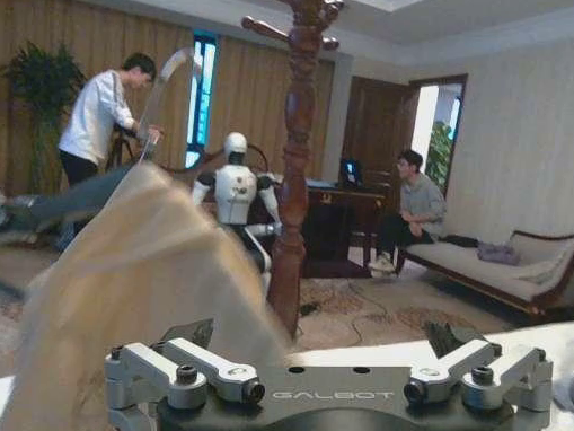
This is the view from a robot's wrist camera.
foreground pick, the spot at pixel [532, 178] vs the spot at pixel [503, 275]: the spot at pixel [503, 275]
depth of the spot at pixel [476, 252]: 12.8 feet
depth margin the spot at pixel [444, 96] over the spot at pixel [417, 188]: 2.9 feet
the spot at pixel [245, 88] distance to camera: 17.9 feet
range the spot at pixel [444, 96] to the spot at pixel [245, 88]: 7.7 feet
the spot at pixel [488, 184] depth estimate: 14.0 feet
